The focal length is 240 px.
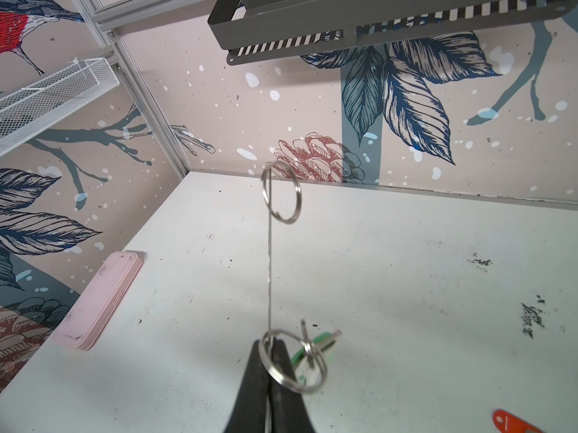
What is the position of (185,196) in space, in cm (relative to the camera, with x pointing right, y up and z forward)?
(-31.9, 5.9, 72.0)

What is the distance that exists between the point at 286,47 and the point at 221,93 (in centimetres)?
31.4

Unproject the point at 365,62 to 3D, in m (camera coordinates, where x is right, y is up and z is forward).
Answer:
(0.141, 0.270, 0.464)

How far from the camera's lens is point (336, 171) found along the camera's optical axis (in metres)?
0.649

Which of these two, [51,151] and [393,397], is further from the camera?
[51,151]

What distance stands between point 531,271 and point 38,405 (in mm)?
864

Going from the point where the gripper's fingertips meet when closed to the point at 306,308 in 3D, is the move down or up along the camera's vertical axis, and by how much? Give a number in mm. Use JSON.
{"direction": "down", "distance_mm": 104}

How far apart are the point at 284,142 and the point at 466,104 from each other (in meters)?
0.378

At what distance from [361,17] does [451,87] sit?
0.854 feet

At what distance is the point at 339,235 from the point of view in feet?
1.734

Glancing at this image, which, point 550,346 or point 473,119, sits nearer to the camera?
point 550,346

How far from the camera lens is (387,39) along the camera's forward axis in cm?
30.2

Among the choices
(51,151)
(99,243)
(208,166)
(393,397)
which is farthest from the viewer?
(208,166)

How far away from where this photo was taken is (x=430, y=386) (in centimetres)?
34.5

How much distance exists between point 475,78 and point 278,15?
34.8 centimetres

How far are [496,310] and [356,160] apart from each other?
36.7 cm

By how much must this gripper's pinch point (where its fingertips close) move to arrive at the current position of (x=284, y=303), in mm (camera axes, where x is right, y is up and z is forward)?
(-1, -101, 359)

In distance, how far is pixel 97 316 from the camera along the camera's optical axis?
46.9 centimetres

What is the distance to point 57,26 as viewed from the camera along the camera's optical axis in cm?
48.7

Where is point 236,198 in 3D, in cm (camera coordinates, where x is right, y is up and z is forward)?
(-14.7, 4.6, 66.8)

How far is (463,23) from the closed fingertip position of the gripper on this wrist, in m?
0.363

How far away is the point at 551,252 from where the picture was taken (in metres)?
0.434

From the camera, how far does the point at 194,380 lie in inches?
15.51

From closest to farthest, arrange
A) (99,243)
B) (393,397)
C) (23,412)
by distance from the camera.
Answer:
(393,397) → (23,412) → (99,243)

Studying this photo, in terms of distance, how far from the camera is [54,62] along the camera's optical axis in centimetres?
49.1

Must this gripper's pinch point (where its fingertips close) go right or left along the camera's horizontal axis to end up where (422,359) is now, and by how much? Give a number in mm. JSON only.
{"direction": "right", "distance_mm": 196}

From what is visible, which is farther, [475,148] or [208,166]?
[208,166]
